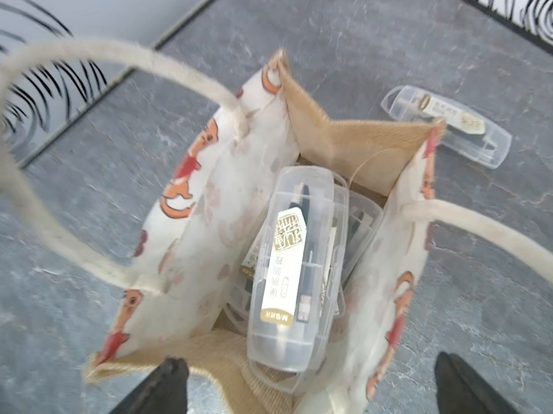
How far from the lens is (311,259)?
210 mm

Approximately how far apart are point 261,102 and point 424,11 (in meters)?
0.302

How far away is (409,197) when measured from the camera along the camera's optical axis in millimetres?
199

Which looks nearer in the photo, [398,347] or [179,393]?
[179,393]

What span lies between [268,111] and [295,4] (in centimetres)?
26.1

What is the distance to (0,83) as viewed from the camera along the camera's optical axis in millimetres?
145

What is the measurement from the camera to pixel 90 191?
1.277 feet

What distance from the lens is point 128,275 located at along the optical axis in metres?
0.187

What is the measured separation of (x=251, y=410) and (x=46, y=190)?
1.194ft

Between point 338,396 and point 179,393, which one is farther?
point 338,396

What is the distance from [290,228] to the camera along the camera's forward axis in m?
0.215

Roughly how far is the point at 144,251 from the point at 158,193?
183mm

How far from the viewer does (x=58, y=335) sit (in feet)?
1.145

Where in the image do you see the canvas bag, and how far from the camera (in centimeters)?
(215, 189), 24.0 centimeters

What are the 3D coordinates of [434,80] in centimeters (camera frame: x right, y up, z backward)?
(19.1, 14.3, -34.6)

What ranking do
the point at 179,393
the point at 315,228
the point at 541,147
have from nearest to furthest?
the point at 179,393 < the point at 315,228 < the point at 541,147

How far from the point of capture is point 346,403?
6.42 inches

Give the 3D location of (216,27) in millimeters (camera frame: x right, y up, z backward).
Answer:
(-79, 229, -423)
